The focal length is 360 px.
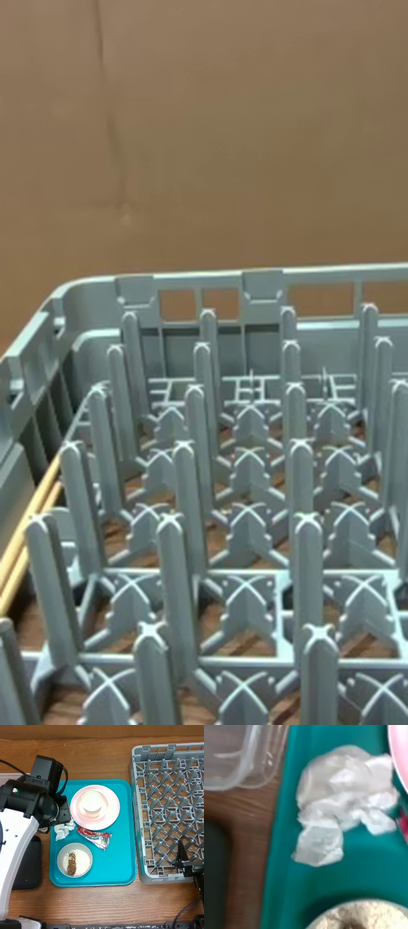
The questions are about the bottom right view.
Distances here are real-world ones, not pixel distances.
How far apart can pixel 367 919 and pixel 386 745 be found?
0.146 metres

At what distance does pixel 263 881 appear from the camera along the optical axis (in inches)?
12.30

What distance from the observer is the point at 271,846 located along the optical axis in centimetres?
29.4

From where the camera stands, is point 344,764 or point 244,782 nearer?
point 344,764

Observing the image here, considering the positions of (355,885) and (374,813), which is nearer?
(374,813)

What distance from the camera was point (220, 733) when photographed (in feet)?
0.987

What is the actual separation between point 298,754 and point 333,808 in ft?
0.204

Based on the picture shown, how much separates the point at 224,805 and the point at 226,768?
30mm

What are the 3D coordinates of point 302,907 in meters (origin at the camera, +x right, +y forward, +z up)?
(-0.002, 0.310, -0.070)

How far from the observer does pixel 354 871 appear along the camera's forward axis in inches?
11.91

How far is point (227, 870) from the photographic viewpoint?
31.3 cm

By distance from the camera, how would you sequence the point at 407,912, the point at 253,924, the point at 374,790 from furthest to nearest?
the point at 253,924 → the point at 407,912 → the point at 374,790

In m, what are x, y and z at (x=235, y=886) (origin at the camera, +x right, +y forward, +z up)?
(-0.059, 0.316, -0.051)

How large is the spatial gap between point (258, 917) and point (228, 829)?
0.080 metres

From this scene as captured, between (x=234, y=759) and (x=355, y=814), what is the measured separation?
0.114 meters

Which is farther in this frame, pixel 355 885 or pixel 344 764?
pixel 355 885

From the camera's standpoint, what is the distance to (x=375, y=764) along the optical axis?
248 millimetres

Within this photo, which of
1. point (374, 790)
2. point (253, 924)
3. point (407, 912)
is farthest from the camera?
point (253, 924)

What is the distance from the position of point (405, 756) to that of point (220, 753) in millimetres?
147

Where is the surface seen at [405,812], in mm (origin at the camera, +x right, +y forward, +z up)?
(83, 289, 12)

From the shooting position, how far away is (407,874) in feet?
0.979

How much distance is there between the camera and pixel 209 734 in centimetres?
30.2

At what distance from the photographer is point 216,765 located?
0.995ft
